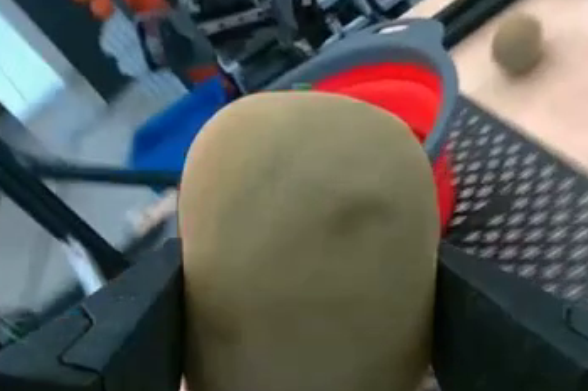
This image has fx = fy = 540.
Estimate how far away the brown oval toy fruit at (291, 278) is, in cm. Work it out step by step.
Physical size ≈ 4.1 cm
Edge pixels: (186, 278), (433, 278)
Apparent size = 433 - 186 = 247 px
Distance from the camera = focal length · physical size / apparent size = 540 · 4.1 / 247 = 9.0 cm
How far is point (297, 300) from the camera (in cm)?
8.5
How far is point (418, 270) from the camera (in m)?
0.088
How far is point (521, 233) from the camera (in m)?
0.288
